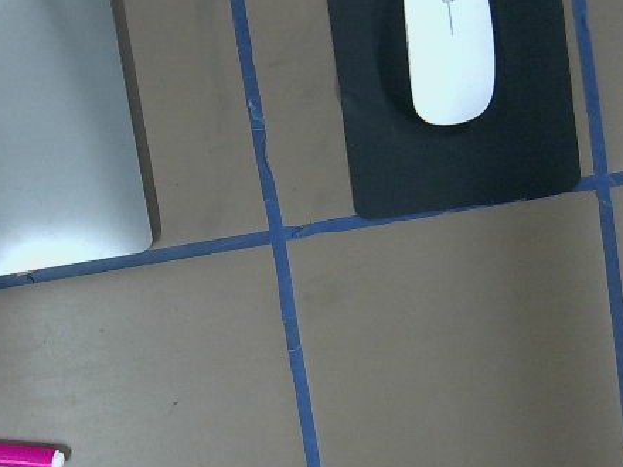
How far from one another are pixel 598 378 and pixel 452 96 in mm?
236

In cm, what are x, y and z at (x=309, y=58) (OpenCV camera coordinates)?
(-0.2, -12.3, 47.4)

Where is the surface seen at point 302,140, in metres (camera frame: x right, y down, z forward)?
(-0.007, -0.066, 0.476)

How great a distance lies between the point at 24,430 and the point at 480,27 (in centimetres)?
43.2

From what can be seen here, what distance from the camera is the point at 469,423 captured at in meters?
0.495

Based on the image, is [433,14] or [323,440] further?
[323,440]

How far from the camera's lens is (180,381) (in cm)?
47.5

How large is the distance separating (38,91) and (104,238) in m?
0.112

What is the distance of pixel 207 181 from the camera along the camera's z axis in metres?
0.471

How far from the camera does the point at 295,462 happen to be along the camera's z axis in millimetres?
485

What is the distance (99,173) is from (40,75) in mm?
79

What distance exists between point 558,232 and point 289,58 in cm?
23.2

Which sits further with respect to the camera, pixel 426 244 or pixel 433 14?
pixel 426 244

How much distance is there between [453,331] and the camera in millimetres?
491

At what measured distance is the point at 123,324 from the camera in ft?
1.542

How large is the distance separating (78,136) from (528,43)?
32.5 cm

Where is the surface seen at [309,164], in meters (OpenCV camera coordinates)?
(-0.002, -0.049, 0.477)

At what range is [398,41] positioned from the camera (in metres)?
0.479

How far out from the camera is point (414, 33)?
0.456m

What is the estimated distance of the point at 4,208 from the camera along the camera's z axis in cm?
45.3
